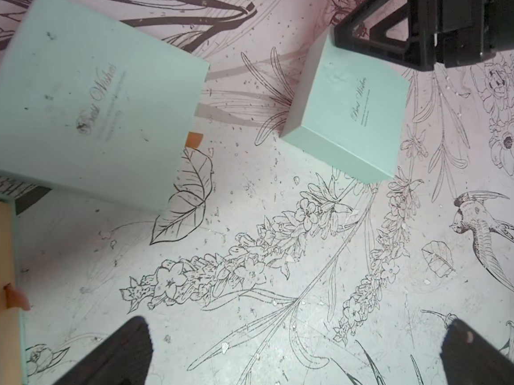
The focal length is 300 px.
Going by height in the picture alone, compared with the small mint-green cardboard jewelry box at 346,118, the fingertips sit lower.
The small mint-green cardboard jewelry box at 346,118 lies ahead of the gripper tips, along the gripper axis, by 16.1 centimetres.
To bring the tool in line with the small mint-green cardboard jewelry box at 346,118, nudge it right.
